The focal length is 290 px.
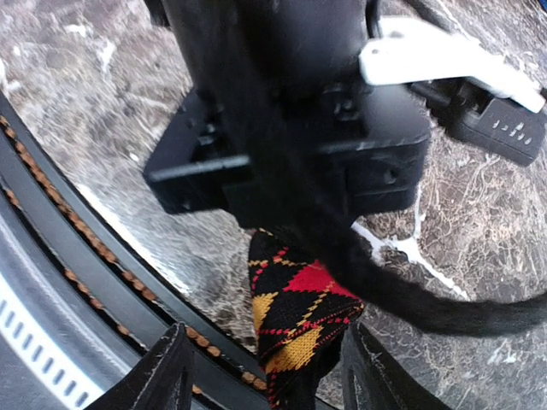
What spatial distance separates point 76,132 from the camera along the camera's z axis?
0.547 feet

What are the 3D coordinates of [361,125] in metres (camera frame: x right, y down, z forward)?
(0.019, -0.016, 0.055)

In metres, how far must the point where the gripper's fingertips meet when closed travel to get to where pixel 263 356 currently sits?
0.027

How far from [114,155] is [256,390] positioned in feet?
0.560

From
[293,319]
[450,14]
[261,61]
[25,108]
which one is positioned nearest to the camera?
[261,61]

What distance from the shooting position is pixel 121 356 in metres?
0.148

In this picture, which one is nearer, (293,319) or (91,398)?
(293,319)

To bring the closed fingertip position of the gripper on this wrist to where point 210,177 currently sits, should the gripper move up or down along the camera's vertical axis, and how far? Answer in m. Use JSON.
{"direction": "up", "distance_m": 0.058}

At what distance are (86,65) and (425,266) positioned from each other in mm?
280

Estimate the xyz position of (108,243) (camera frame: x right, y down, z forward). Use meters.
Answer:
(-0.095, 0.024, 0.159)

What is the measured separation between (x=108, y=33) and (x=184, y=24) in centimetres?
17.9

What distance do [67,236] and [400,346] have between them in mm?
227

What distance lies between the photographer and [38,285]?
148 mm

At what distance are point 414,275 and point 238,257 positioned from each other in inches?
4.48

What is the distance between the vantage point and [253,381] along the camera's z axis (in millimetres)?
156

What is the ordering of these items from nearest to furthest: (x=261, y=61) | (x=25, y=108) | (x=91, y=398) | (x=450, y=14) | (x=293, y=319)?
(x=261, y=61) → (x=293, y=319) → (x=91, y=398) → (x=25, y=108) → (x=450, y=14)

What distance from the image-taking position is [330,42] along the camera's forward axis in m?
0.061

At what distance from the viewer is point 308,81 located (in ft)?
0.216

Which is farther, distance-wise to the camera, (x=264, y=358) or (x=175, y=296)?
(x=175, y=296)

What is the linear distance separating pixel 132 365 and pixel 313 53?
18.4cm

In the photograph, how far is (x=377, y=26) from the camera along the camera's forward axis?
7.7 centimetres

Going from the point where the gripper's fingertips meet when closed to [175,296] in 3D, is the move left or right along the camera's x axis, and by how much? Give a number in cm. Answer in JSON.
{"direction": "left", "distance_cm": 5.2}

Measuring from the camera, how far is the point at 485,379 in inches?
6.47

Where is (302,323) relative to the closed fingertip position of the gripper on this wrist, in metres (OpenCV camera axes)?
(0.015, -0.004, 0.018)

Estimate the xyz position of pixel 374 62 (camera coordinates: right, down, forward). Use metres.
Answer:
(0.028, -0.036, 0.065)

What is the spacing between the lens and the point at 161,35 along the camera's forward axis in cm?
18.1
